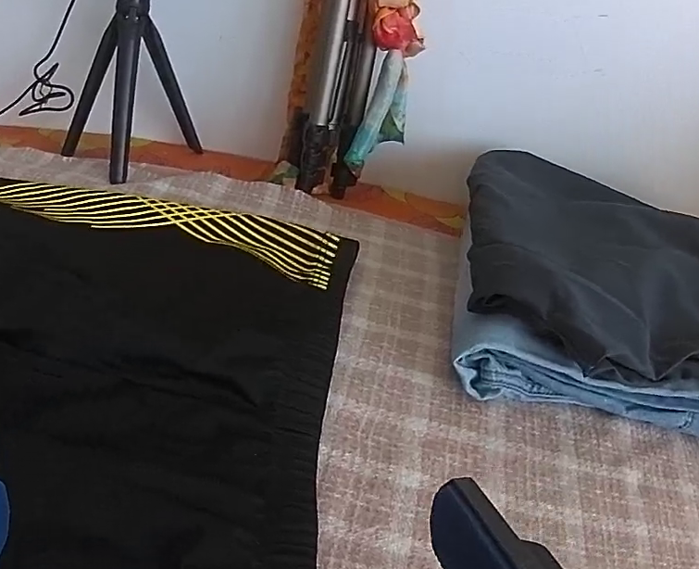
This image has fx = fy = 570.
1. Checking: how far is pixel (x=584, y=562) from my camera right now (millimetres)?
254 mm.
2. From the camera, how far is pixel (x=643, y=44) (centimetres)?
47.8 cm.
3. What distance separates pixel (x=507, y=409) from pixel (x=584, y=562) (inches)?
4.3 in.
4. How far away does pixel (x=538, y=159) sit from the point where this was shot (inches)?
20.5 in.
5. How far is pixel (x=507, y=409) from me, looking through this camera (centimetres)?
33.8 cm.
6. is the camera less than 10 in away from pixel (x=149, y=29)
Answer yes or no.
No.
